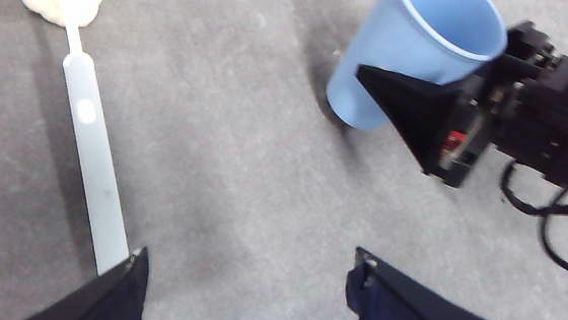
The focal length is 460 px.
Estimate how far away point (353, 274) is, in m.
0.113
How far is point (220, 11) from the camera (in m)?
0.394
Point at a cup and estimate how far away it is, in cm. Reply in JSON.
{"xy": [416, 17], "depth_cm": 27.6}
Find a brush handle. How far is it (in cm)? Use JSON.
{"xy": [99, 183], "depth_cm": 27.8}
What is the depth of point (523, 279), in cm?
38.8
